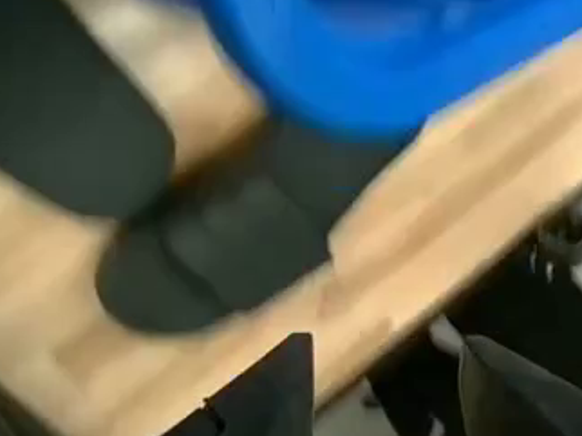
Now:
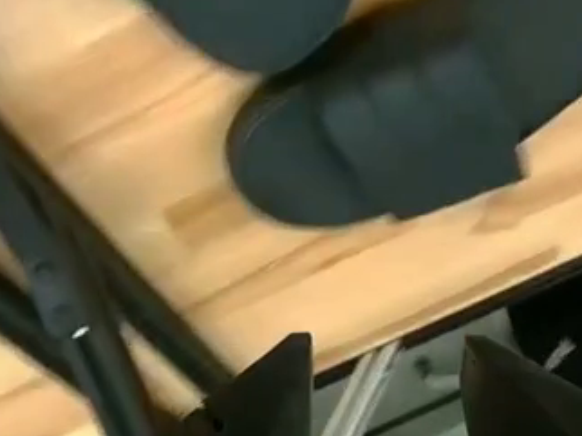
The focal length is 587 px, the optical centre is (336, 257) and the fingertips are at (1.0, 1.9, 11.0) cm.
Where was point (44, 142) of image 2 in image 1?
out of view
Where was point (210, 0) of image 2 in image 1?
[70, 176]
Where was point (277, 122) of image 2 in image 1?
[133, 254]
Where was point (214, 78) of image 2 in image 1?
[80, 234]
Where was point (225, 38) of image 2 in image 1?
[83, 196]
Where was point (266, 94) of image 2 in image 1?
[122, 236]
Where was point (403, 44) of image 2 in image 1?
[220, 182]
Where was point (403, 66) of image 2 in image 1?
[223, 196]
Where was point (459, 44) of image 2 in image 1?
[259, 174]
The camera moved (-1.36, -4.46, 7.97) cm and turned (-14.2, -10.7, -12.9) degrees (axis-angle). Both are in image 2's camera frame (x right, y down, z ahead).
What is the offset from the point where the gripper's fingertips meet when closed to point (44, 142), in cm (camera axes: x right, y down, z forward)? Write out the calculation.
Same point in image 1: out of view, so can't triangulate
Depth by eye ≈ 27.0 cm
Right of the camera = (x - centre x) × depth / focal length = (44 - 336) × 27.0 / 587 = -13.4 cm
Down from the camera = (y - centre y) × depth / focal length = (142 - 257) × 27.0 / 587 = -5.3 cm
From the fingertips = (right, down, depth) - fingertips = (-13.4, -5.3, 27.0) - (1.0, 1.9, 11.0) = (-14.4, -7.2, 16.0) cm
Is that point where the fingertips would close? no
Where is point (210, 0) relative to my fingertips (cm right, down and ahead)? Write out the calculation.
Same point in image 1: (70, 176)
Lens distortion: small
With the camera's turn undone = (70, 176) rotated by (14.2, 10.7, 12.9) degrees = (219, -18)
Shift in y = -18 - 0 = -18 px
Pixels from centre = -18 - 257 = -275 px
Depth = (focal length × move down - pixels from centre × move ahead) / shift = (587 × (-4.46) - (-275) × 7.97) / (-18) = (-2618.02 - (-2191.75)) / (-18) = -426.27 / (-18) = 23.7 cm
Right of the camera = (x - centre x) × depth / focal length = (210 - 336) × 23.7 / 587 = -5.1 cm
Down from the camera = (y - centre y) × depth / focal length = (0 - 257) × 23.7 / 587 = -10.4 cm
From the fingertips = (right, down, depth) - fingertips = (-5.1, -10.4, 23.7) - (1.0, 1.9, 11.0) = (-6.1, -12.3, 12.7) cm
Is that point where the fingertips would close? no
